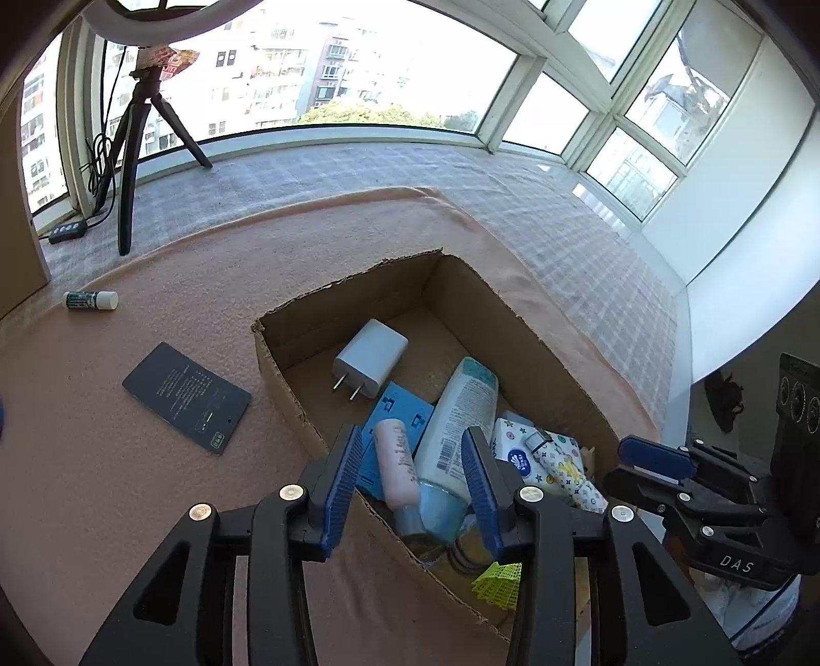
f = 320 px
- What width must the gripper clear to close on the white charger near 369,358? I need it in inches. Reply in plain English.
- Close to 1.4 inches.
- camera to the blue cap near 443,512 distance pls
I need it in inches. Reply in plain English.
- Maybe 6.5 inches.
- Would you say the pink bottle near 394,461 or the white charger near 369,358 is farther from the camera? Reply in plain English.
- The white charger is further away.
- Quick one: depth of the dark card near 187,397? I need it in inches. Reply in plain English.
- About 7.0 inches from the camera.
